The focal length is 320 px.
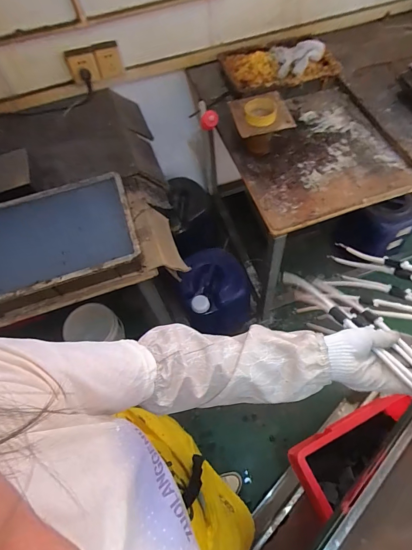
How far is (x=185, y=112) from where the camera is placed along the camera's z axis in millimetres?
1344

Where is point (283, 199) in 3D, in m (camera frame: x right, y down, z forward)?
(0.222, -0.211, 0.923)

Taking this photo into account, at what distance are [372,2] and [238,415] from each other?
1.738 metres

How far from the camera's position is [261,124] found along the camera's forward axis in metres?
0.899

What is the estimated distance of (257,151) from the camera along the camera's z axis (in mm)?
1012

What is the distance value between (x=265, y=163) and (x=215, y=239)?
34.04 inches

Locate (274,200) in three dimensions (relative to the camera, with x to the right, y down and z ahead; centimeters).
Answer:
(19.5, -20.8, 92.0)

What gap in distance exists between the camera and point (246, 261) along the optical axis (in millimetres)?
1542

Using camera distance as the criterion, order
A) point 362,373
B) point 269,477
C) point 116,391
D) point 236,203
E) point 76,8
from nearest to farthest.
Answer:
point 116,391
point 362,373
point 76,8
point 269,477
point 236,203

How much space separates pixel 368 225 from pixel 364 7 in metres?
0.832

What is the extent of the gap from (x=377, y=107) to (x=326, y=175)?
0.336 meters

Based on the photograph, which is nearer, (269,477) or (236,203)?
(269,477)

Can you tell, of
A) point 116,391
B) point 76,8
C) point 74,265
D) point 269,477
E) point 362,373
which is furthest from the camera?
point 269,477

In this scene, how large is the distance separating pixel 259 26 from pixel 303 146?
55.0 cm

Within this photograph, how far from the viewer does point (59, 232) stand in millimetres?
856

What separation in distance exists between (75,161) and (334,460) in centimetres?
112.4

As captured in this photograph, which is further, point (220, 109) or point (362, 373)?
point (220, 109)

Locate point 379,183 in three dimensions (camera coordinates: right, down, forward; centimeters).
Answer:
(49.9, -26.0, 92.1)

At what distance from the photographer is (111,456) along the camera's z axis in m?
0.268

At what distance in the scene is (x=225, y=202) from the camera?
1813mm

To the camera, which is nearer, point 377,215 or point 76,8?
point 76,8

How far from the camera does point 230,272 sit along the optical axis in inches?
52.27

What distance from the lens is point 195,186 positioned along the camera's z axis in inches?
64.17
